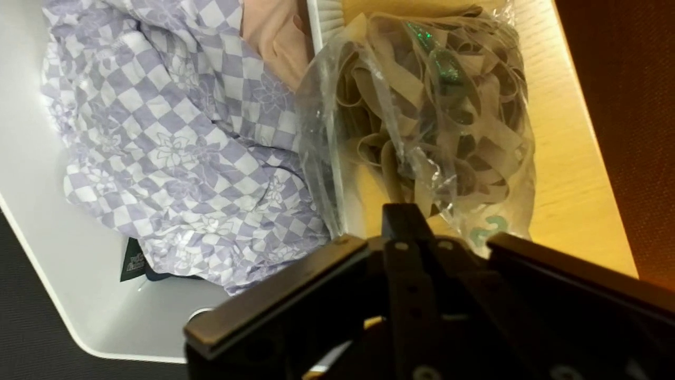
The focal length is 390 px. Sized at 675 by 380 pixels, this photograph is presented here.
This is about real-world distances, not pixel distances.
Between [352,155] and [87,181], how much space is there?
252 millimetres

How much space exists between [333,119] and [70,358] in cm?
45.9

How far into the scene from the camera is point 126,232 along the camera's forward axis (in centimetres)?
33.6

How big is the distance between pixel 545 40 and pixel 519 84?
0.385 ft

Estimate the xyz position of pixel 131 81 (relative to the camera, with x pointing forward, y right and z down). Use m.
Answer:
(0.284, -0.151, -0.081)

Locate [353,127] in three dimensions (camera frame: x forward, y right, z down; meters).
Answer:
(0.248, 0.010, -0.040)

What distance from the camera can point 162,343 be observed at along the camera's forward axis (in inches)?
15.33

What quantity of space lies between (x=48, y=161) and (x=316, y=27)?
306 mm

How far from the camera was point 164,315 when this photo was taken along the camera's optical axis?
423mm

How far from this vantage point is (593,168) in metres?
0.384

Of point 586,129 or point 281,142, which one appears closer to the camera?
point 281,142

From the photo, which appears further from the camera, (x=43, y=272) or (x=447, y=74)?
(x=43, y=272)

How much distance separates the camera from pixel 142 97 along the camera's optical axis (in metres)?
0.285

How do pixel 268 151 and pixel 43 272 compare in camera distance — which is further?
pixel 43 272

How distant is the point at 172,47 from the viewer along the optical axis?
10.87 inches

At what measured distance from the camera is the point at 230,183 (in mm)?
312

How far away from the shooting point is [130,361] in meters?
0.450

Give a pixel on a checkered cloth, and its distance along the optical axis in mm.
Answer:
[173,143], 292 mm
